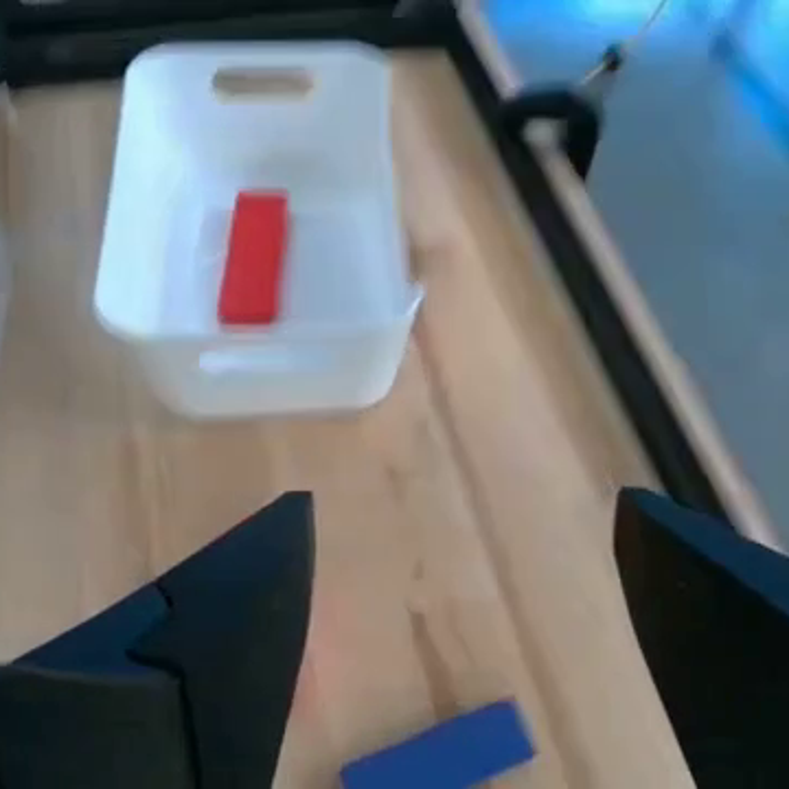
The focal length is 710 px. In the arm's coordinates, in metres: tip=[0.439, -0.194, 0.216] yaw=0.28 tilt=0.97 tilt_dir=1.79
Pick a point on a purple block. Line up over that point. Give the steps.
Purple block: at (437, 748)
Going straight down, the gripper lands at: (390, 740)
Gap right in the picture ≈ 0.018 m
Gap up in the picture ≈ -0.002 m
Picture right, in the arm's axes = (cos(yaw), sin(yaw)) = (cos(0.28), sin(0.28)) = (0.961, 0.276)
Picture up, in the arm's axes = (-sin(yaw), cos(yaw)) = (-0.276, 0.961)
Move = gap right · picture right + gap up · picture up = 0.018 · (0.961, 0.276) + (-0.002) · (-0.276, 0.961) = (0.018, 0.003) m
Target = tip + move = (0.439, -0.194) + (0.018, 0.003) = (0.457, -0.191) m
Length of the move = √(0.018² + 0.003²) = 0.018 m
Already lined up (within 0.02 m)? 0.018 < 0.02, so yes
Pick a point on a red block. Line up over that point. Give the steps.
Red block: at (257, 253)
Going straight down, the gripper lands at: (390, 740)
Gap right in the picture ≈ -0.079 m
Gap up in the picture ≈ 0.245 m
Picture right, in the arm's axes = (cos(yaw), sin(yaw)) = (cos(0.28), sin(0.28)) = (0.961, 0.276)
Picture up, in the arm's axes = (-sin(yaw), cos(yaw)) = (-0.276, 0.961)
Move = gap right · picture right + gap up · picture up = -0.079 · (0.961, 0.276) + 0.245 · (-0.276, 0.961) = (-0.144, 0.214) m
Target = tip + move = (0.439, -0.194) + (-0.144, 0.214) = (0.295, 0.020) m
Length of the move = √((-0.144)² + 0.214²) = 0.258 m
Already lined up (within 0.02 m)? 0.258 ≥ 0.02, so no
